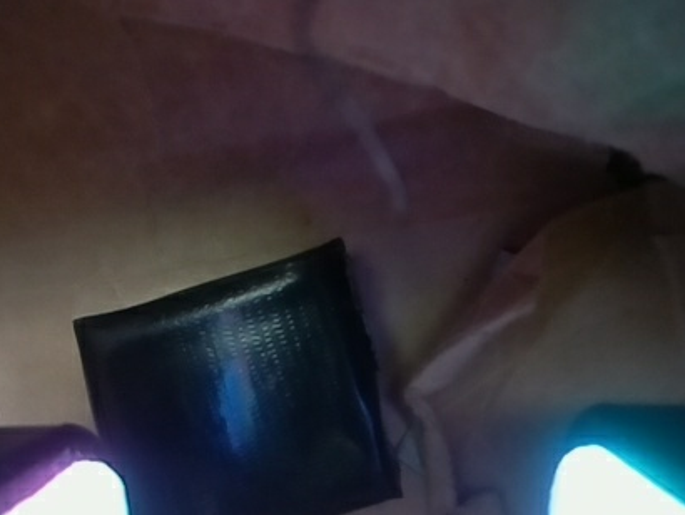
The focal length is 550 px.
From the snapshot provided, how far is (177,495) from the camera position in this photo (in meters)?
0.084

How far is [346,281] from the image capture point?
8.8 centimetres

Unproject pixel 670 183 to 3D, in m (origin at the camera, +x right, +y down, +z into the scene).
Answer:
(0.063, -0.014, 0.106)

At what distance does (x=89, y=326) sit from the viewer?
86 millimetres

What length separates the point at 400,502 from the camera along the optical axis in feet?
0.348

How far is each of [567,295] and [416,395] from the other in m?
0.035

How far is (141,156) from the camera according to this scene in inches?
4.23

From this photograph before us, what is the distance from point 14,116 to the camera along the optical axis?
10.8 cm

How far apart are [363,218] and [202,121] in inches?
1.46

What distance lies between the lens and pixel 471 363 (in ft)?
0.348

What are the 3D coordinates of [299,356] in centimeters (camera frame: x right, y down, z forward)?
(-0.7, 1.6, 8.6)

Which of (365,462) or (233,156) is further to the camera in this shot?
(233,156)

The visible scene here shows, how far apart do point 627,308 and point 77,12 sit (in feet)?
0.411

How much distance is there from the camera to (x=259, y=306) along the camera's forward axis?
8.7 centimetres

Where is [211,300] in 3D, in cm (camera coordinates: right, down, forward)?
(-2.1, 0.7, 8.7)

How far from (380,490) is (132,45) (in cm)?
9.6

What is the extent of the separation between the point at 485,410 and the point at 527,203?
0.041 metres

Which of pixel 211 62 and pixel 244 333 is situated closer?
pixel 244 333

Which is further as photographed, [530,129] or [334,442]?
[530,129]

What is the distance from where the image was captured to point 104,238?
0.107 meters

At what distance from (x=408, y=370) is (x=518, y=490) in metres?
0.031
